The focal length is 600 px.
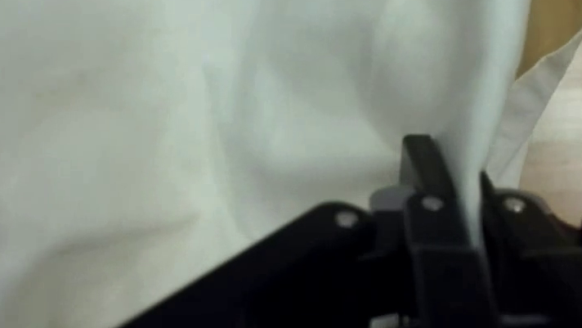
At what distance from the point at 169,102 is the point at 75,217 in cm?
5.3

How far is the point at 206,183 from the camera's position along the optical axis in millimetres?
236

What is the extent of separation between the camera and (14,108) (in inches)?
8.61

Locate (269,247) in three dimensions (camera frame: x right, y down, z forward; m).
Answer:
(-0.004, 0.015, 0.111)

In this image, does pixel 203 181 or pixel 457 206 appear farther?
pixel 203 181

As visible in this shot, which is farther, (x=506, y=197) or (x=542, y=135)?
(x=542, y=135)

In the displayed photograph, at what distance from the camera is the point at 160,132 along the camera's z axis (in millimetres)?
233

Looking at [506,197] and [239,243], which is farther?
[239,243]

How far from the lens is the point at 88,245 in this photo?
230 millimetres

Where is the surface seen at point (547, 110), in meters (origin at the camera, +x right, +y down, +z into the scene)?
(0.133, -0.027, 0.303)

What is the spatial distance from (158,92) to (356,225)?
0.14 meters

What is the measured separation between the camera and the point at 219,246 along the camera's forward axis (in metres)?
0.24

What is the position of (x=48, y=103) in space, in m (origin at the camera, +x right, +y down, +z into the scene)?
(-0.087, -0.022, 0.223)

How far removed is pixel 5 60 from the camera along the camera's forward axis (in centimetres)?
21.4

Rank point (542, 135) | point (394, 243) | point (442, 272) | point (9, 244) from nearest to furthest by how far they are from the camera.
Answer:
point (442, 272) → point (394, 243) → point (9, 244) → point (542, 135)

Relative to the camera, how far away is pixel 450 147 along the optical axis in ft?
0.50

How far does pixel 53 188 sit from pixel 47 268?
29 mm

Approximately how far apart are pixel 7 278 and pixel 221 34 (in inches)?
4.49

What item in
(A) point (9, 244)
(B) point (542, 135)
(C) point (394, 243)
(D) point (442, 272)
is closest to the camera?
(D) point (442, 272)

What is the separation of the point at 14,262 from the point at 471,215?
6.49 inches

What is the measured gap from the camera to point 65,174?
22.6 centimetres

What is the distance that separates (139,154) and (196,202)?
0.093ft

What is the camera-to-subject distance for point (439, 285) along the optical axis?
0.306 ft
